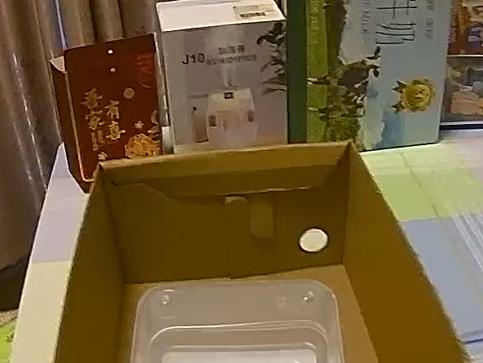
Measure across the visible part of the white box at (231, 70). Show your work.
True size: about 13.5 cm
Opposite edges: (163, 75), (283, 67)
Apparent size = sqrt((283 - 163)^2 + (75 - 67)^2) = 120 px
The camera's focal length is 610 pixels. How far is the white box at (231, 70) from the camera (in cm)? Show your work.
Distance = focal length * true size / apparent size = 610 * 13.5 / 120 = 68.6 cm
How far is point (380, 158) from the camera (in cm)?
73.4
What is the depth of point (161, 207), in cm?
51.5
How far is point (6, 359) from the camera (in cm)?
74.1
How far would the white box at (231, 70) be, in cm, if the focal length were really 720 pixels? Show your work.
Distance = focal length * true size / apparent size = 720 * 13.5 / 120 = 81.0 cm
